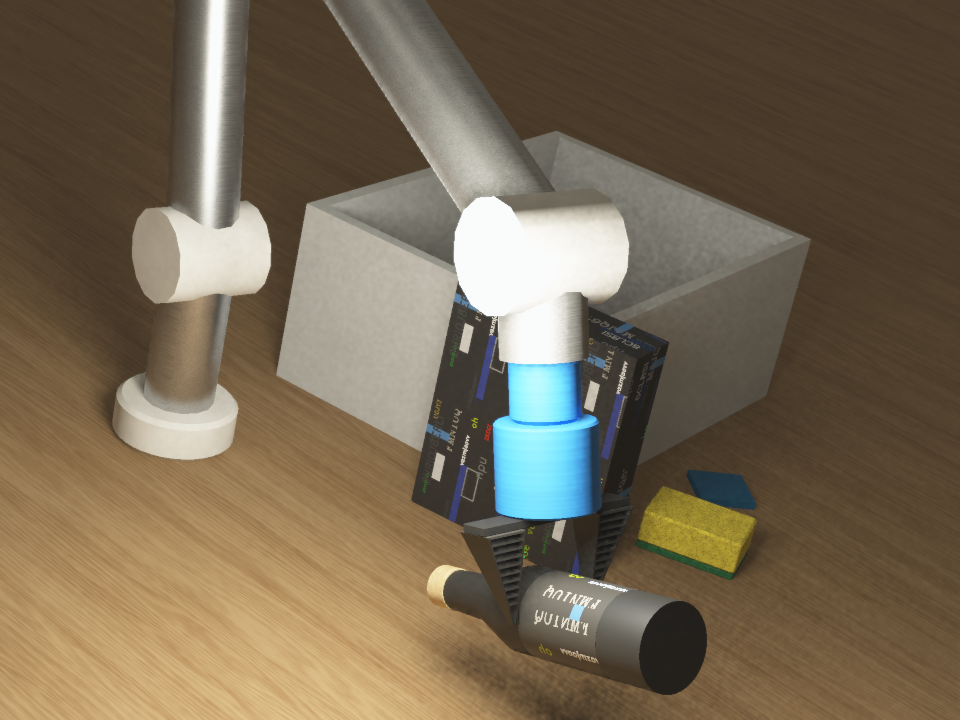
Tell me the distance from the viewpoint to the bottle seen at (x=587, y=625).
approx. 4.5 ft

At what distance from the camera does the sponge seen at (x=696, y=532) appear?
approx. 5.8 ft

By what amount is the spot at pixel (x=923, y=276) deeper than the tile seen at (x=721, y=489)?
approx. 2.0 ft

